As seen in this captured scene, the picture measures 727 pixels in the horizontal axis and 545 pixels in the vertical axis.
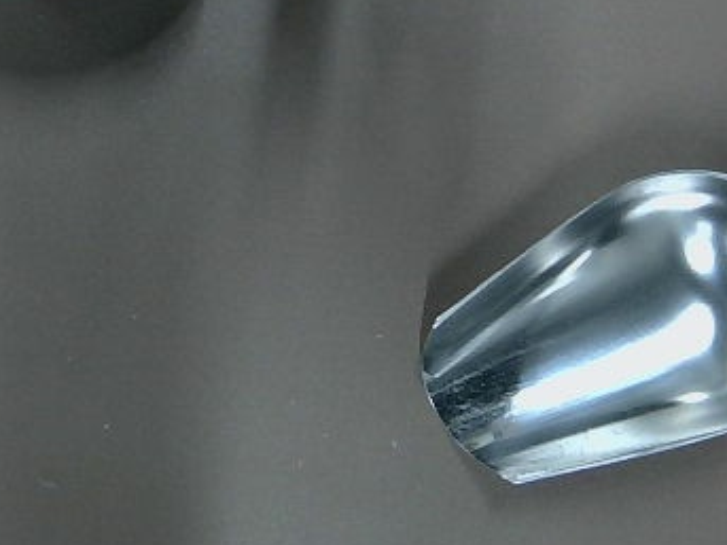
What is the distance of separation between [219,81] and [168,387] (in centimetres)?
12.5

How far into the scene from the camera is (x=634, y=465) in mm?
406

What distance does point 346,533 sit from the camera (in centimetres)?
39.5

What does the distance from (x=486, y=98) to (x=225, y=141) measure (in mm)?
107

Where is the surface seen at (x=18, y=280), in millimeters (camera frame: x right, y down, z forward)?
(-139, 4, 384)

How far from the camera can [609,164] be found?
0.41 meters

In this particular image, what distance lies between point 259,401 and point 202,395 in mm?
23

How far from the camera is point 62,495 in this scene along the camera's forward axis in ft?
1.26

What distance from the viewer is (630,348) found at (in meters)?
0.39

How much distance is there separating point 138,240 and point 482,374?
5.73 inches

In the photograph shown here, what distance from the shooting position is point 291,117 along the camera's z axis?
39.5 centimetres

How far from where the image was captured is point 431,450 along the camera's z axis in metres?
0.40

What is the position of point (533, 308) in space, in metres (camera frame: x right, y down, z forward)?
(0.064, 0.013, 0.384)

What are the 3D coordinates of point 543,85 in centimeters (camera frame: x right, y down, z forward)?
(7.3, -7.6, 40.4)

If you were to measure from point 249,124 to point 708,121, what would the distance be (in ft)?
0.61

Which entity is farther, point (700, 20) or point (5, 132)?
point (700, 20)

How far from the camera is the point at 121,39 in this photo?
1.275 ft

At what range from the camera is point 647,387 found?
0.39 metres

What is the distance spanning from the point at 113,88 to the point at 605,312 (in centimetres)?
21.3
